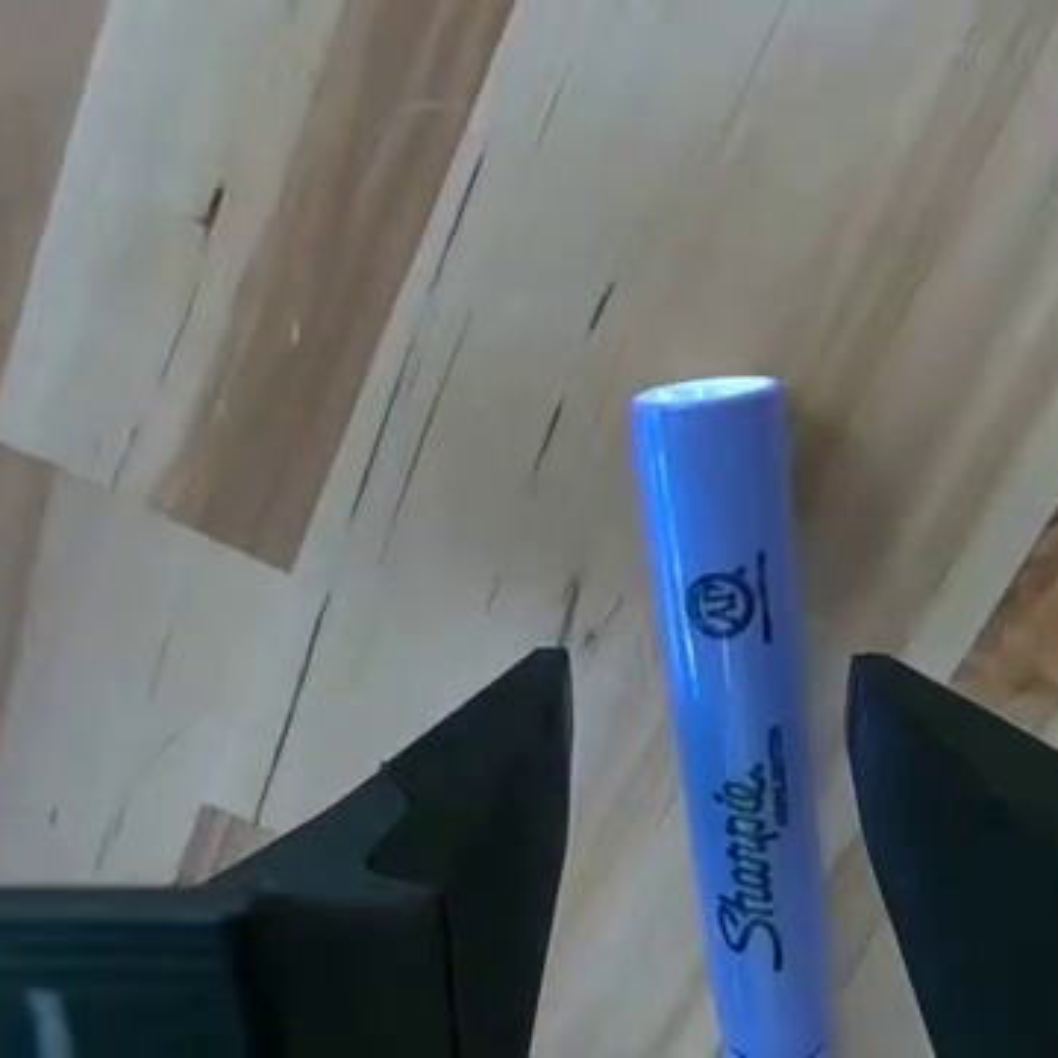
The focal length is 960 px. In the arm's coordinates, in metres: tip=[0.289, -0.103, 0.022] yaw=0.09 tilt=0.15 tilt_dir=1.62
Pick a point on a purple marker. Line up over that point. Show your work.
Purple marker: pixel (721, 677)
Where the gripper would land: (724, 692)
Gap right in the image ≈ 0.000 m
Gap up in the image ≈ 0.002 m
Image right, in the arm's axes = (cos(yaw), sin(yaw)) = (cos(0.09), sin(0.09)) = (0.996, 0.090)
Image up, in the arm's axes = (-sin(yaw), cos(yaw)) = (-0.090, 0.996)
Move = gap right × image right + gap up × image up = 0.000 × (0.996, 0.090) + 0.002 × (-0.090, 0.996) = (0.000, 0.002) m
Target = tip + move = (0.289, -0.103) + (0.000, 0.002) = (0.289, -0.101) m
Length of the move = √(0.000² + 0.002²) = 0.002 m
Lined up before moving (within 0.02 m)? 0.002 < 0.02, so yes
